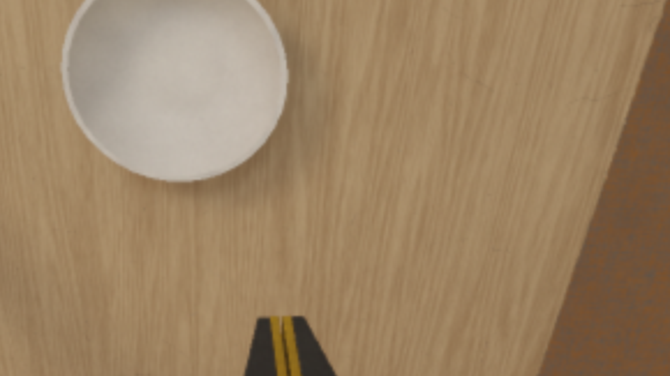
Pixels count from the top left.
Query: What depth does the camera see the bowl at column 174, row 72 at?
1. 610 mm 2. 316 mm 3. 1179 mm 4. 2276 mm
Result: 2.
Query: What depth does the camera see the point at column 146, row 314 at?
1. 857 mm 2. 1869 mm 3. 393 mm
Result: 3.
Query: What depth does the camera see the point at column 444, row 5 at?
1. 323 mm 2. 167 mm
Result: 1.
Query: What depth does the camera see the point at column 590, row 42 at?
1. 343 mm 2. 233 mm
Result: 1.
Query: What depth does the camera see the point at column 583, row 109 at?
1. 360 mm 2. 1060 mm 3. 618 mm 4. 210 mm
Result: 1.
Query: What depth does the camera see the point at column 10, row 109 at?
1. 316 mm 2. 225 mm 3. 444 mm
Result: 1.
